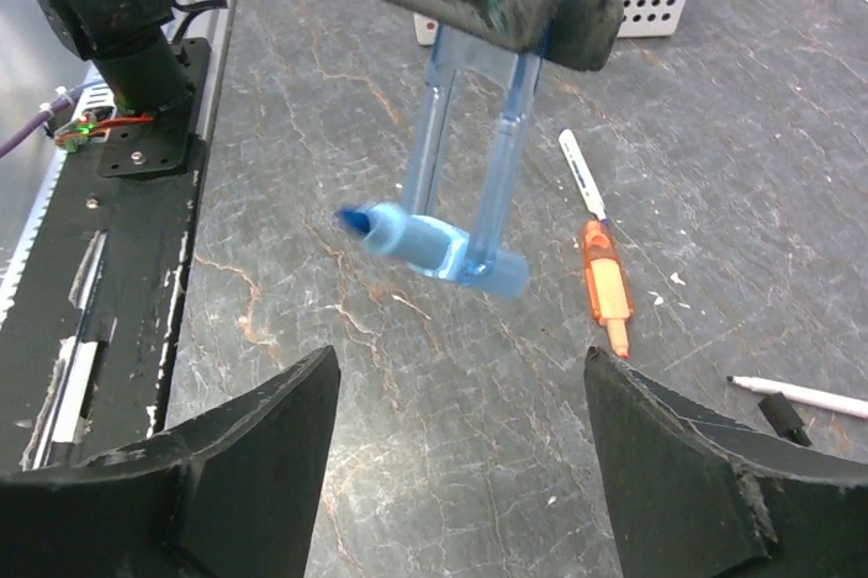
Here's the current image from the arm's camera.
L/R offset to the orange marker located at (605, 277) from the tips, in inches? 4in to the right
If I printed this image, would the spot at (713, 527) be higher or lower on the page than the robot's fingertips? lower
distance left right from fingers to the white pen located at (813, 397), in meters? 0.21m to the right
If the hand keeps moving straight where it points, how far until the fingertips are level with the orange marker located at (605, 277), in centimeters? 16cm
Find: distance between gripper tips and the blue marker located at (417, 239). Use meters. 0.04m
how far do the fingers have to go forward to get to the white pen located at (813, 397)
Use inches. 3in
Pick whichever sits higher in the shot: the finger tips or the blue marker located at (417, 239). the blue marker located at (417, 239)
